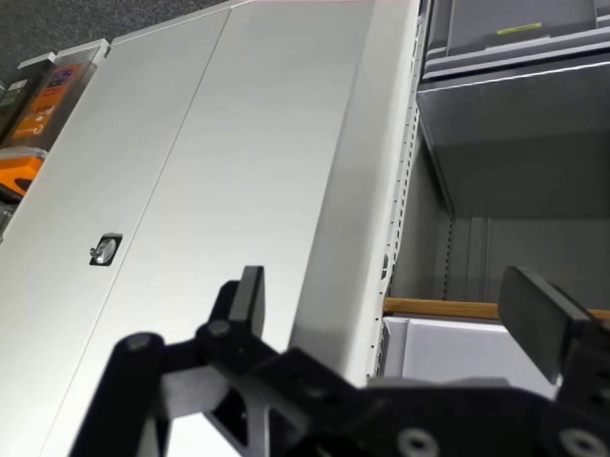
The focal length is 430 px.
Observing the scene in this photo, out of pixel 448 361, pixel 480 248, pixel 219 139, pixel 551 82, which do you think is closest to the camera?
pixel 448 361

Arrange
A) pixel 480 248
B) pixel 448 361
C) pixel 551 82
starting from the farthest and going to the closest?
1. pixel 480 248
2. pixel 551 82
3. pixel 448 361

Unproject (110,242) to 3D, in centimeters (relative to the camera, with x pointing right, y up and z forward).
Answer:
(-52.9, -3.9, 117.2)

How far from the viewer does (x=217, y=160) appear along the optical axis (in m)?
1.148

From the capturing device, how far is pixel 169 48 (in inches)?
62.54

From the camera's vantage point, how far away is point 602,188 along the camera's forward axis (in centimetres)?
117.4

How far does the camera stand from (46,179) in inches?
59.97

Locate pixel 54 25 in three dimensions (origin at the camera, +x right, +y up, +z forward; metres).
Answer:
(-1.088, 0.885, 1.863)

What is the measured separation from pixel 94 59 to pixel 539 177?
5.751ft

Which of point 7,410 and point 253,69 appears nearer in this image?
point 7,410

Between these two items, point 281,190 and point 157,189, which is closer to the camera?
point 281,190

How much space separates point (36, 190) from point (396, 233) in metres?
1.320

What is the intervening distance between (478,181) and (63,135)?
148.0cm

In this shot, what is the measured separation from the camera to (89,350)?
101.5cm

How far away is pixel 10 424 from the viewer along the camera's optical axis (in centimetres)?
101.6

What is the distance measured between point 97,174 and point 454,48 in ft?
3.618

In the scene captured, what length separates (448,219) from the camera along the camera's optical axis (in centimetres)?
145.4

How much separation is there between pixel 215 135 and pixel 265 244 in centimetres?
43.0

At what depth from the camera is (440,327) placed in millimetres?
693

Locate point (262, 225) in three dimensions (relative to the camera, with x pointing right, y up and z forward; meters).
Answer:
(-0.094, 0.007, 0.965)

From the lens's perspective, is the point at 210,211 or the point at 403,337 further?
the point at 210,211

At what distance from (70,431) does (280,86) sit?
970 mm

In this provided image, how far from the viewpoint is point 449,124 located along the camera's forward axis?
1.085m
